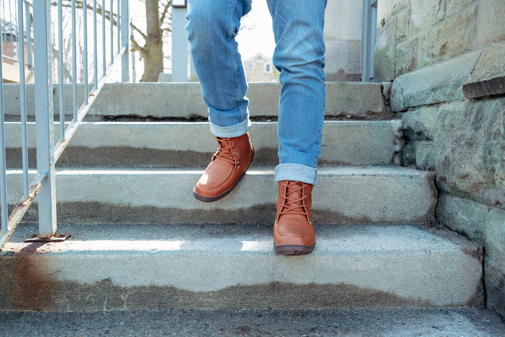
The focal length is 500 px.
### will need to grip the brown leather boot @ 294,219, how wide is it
0.3 ft.

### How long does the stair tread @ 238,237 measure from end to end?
4.7 ft.

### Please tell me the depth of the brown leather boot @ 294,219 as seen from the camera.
4.8 ft.

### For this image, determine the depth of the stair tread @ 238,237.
5.1 ft.

